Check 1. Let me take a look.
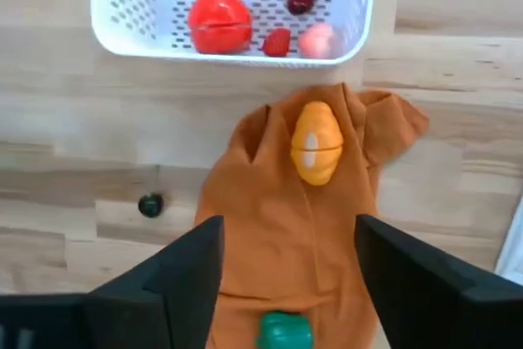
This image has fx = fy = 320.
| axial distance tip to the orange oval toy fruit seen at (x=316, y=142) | 16 cm |
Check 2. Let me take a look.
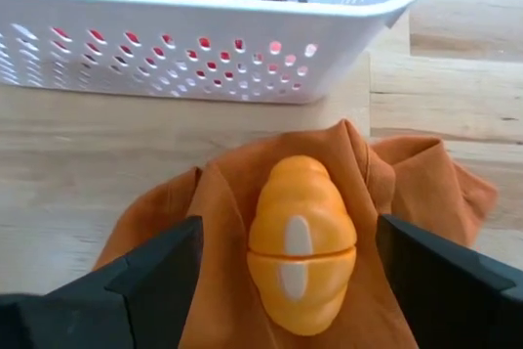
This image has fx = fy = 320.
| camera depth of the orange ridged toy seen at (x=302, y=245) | 11 cm |
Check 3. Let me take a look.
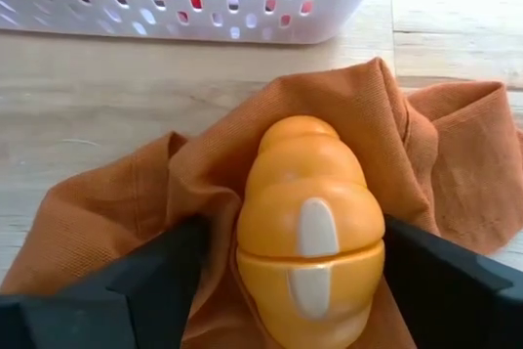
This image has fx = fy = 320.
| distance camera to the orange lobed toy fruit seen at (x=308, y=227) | 8 cm |
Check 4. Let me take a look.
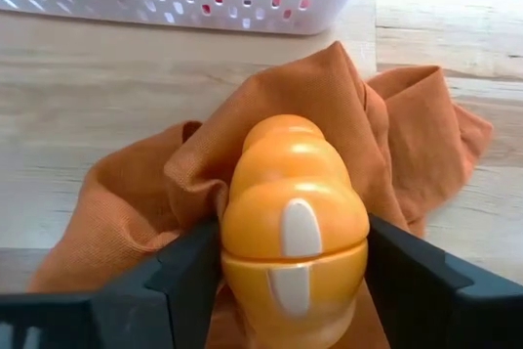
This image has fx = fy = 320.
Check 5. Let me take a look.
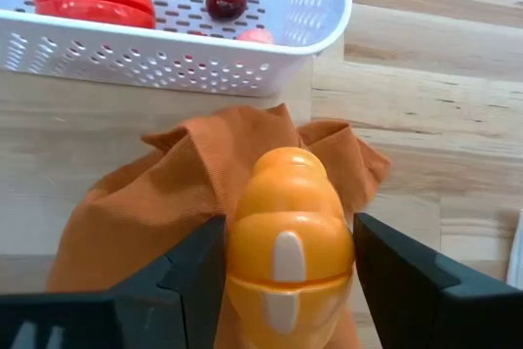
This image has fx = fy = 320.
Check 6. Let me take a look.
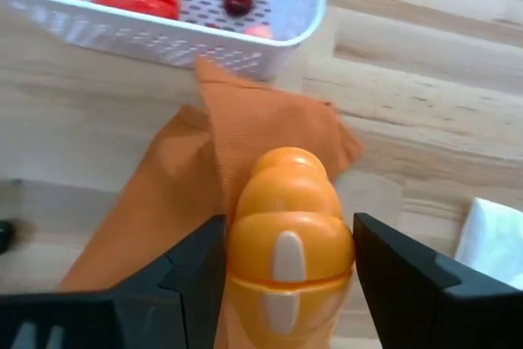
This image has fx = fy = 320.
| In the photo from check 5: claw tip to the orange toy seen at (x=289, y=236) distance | 2 cm |
